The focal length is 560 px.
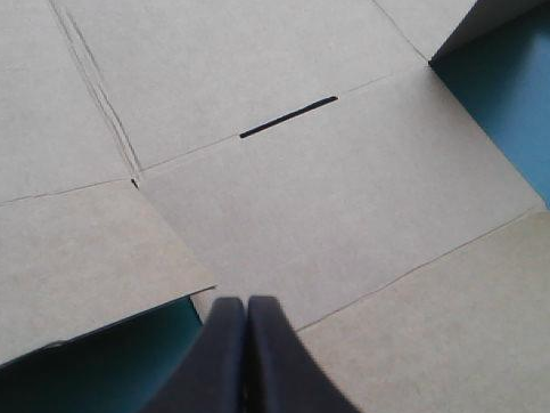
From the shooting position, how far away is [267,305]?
0.11 meters

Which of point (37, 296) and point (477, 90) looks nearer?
point (37, 296)

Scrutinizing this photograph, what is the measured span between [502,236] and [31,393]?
0.23 m

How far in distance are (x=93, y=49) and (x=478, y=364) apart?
256 millimetres

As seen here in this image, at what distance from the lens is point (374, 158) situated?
298mm

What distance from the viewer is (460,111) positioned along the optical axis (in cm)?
31.6

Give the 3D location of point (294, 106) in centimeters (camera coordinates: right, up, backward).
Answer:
(1.1, 5.5, -31.0)

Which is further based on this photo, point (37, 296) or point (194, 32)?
point (194, 32)

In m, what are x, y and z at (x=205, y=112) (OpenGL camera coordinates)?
(-0.038, 0.051, -0.303)

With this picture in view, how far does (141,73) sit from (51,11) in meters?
0.07

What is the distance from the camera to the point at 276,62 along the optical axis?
32.3 centimetres

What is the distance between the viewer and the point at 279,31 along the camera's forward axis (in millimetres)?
334

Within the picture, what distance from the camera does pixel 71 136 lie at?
11.37 inches

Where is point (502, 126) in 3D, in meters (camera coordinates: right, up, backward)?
(0.123, 0.044, -0.314)

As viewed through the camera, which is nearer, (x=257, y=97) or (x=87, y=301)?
(x=87, y=301)

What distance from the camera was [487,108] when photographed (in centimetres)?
31.8

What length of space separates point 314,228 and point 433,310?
0.07 metres

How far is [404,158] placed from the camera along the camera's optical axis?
29.9cm

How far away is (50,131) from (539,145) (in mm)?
258

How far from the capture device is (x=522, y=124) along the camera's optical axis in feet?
1.03

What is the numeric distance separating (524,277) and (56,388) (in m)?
0.21
